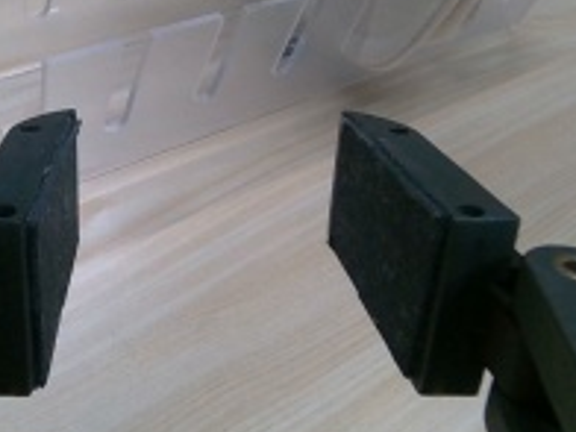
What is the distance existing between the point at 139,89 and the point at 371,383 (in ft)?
0.411

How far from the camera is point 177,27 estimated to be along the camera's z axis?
0.197 meters

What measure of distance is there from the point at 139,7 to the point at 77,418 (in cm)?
17.1

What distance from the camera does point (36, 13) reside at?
0.766ft

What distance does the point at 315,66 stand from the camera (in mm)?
275

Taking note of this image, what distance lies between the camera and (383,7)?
10.03 inches

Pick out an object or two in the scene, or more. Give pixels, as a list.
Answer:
- rack [130,33]

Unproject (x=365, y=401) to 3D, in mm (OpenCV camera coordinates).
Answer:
(24, 60, 223)

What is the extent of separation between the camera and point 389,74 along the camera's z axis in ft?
1.078

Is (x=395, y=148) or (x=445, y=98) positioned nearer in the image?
(x=395, y=148)

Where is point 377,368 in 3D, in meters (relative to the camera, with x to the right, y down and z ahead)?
(0.029, 0.051, 0.231)

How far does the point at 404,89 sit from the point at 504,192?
67 mm

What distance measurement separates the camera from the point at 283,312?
0.755ft

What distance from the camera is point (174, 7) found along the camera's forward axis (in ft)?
0.923

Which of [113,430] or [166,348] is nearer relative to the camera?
[113,430]

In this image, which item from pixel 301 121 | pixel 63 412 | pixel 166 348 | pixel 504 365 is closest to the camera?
pixel 504 365

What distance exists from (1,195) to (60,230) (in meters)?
0.015

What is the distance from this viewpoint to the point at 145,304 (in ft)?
0.700
